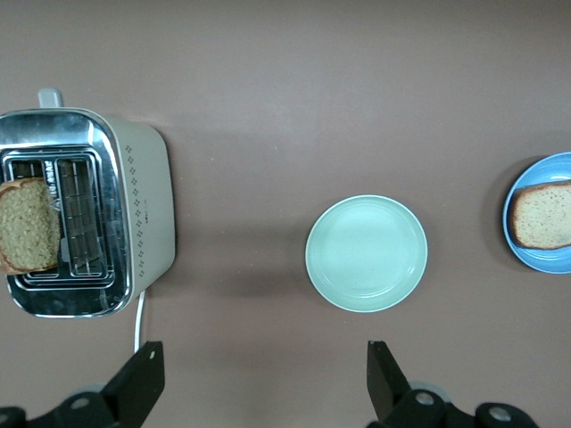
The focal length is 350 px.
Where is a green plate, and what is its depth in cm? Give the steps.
Position in the image: (368, 249)
Edge pixels: (306, 253), (426, 253)
Apparent span = 426 - 306 = 120 px
Actual span ≈ 19.8 cm
Depth = focal length × actual span / apparent span = 350 × 19.8 / 120 = 57.8 cm
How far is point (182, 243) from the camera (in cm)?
58.9
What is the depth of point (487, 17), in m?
0.526
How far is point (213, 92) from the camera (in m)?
0.550
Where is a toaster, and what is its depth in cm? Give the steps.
Position in the image: (102, 165)
Edge pixels: (81, 109), (95, 315)
Apparent span = √((95 - 81)² + (315 - 109)²) = 206 px
Actual span ≈ 24.3 cm
Depth = focal length × actual span / apparent span = 350 × 24.3 / 206 = 41.3 cm
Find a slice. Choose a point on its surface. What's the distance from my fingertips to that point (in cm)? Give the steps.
Where the fingertips would meet: pixel (266, 348), depth ≈ 16.4 cm
Slice: pixel (28, 220), depth ≈ 39.0 cm
Ahead = object depth - fingertip depth = 39.0 - 16.4 = 22.6 cm
Right of the fingertips ≈ -28.5 cm
Down from the fingertips ≈ -5.9 cm
Straight-line distance = √(ahead² + right² + down²) = √(22.6² + (-28.5)² + (-5.9)²) = 36.8 cm
